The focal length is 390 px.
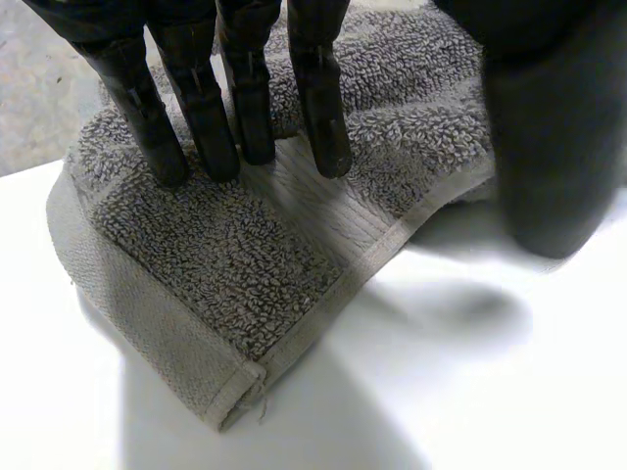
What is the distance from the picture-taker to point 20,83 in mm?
505

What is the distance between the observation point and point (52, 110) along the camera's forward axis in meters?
0.53

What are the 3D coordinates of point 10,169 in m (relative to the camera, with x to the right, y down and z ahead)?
(-0.423, -0.095, 0.529)

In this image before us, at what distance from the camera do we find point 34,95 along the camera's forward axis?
1.692 feet

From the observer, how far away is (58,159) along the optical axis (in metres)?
0.55

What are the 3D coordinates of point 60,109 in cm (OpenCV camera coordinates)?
(-35.6, -18.1, 53.4)

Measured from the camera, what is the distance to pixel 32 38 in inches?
19.49

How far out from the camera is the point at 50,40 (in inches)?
19.83

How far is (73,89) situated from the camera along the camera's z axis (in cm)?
53.4

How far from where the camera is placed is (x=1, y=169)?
525 mm

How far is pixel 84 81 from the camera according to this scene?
53.7 cm
